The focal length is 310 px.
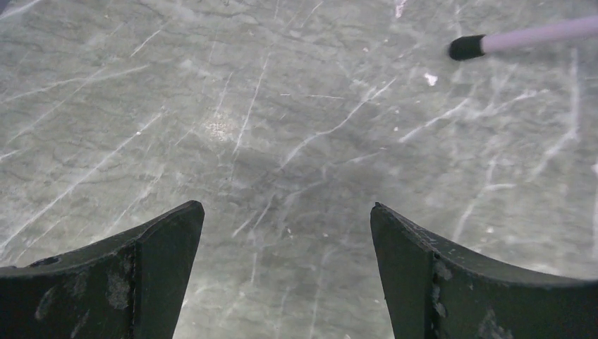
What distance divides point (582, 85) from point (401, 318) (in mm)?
340

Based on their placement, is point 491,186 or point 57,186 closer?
point 57,186

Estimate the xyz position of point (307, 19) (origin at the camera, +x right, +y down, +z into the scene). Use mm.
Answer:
(8, -130, 260)

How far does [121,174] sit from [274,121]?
0.11m

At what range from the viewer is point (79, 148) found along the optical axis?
0.21 m

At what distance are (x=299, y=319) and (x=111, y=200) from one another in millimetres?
149

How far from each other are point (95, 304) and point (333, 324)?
171 millimetres

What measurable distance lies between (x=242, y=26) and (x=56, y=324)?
0.24 m

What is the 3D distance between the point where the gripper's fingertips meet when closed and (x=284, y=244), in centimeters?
7.4

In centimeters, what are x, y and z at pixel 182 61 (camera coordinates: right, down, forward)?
(-8.9, -8.5, 23.2)

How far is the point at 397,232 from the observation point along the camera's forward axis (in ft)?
0.36

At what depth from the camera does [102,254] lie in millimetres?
81

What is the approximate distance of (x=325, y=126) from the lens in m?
0.24

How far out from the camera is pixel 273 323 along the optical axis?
0.662 ft

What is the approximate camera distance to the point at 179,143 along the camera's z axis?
21.8cm

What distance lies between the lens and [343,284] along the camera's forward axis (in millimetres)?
215

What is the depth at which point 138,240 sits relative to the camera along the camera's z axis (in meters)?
0.09

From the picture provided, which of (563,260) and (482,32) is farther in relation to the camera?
(482,32)

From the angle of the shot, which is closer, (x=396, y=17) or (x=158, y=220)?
(x=158, y=220)

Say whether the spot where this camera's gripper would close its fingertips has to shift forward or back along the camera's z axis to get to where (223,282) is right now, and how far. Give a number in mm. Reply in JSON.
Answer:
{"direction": "forward", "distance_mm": 53}

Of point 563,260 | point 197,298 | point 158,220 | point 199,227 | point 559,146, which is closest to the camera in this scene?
point 158,220

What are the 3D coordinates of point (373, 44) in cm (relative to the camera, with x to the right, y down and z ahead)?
(6.6, -11.1, 26.6)

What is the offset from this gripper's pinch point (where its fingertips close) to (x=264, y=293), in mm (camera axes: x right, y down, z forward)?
(-17, 65, 56)

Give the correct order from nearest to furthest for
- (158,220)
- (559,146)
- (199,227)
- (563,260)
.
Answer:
(158,220)
(199,227)
(563,260)
(559,146)

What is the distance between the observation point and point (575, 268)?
250 mm

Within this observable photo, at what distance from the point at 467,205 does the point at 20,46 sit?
356 millimetres

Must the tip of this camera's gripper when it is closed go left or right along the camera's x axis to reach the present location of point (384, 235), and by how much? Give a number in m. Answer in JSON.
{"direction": "right", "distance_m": 0.042}
